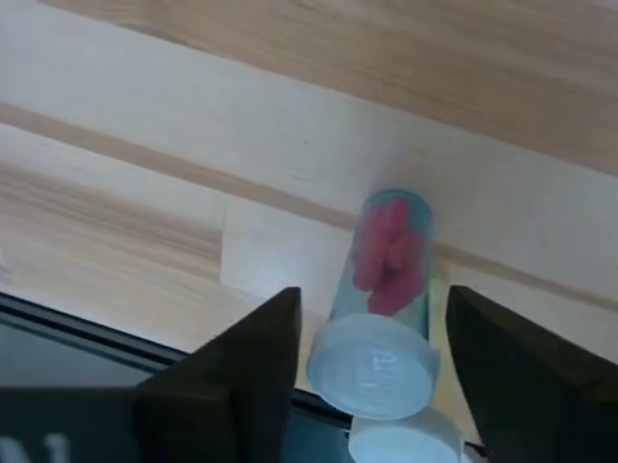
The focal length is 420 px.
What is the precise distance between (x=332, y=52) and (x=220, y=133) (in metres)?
0.043

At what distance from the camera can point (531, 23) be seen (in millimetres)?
90

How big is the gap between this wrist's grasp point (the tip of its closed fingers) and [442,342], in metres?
0.063

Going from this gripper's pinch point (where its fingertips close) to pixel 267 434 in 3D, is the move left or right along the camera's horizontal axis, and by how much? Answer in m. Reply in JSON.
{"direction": "left", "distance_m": 0.024}

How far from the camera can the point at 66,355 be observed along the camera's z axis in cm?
22.4

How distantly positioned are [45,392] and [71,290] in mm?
183

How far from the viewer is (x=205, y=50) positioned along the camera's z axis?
0.375 ft

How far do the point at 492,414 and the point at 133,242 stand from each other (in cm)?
14.1

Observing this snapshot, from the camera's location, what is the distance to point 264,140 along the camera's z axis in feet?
0.413

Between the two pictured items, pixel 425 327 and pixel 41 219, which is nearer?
pixel 425 327

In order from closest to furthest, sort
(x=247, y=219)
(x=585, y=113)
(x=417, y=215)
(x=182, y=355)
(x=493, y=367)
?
(x=493, y=367) < (x=585, y=113) < (x=417, y=215) < (x=247, y=219) < (x=182, y=355)

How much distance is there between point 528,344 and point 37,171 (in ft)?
0.553

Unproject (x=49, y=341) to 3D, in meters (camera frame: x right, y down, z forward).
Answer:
(-0.133, 0.057, 0.220)

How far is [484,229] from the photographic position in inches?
4.85

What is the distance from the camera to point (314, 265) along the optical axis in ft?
0.490

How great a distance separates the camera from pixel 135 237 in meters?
0.165

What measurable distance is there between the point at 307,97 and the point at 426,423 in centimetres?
8.8

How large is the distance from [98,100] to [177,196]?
37 millimetres

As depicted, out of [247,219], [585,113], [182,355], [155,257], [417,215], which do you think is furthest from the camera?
[182,355]

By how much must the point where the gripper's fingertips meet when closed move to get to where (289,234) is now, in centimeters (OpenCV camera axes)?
(-2.4, -1.8, 3.6)

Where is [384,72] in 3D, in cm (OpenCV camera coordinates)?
(1.9, -4.1, 10.5)

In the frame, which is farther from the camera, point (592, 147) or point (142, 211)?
point (142, 211)

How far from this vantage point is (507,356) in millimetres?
70

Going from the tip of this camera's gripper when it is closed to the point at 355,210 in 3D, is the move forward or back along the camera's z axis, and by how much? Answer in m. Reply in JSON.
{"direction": "forward", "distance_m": 0.023}

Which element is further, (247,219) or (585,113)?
(247,219)

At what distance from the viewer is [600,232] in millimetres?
114

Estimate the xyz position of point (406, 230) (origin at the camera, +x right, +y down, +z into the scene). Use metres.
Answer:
(0.027, 0.000, 0.112)
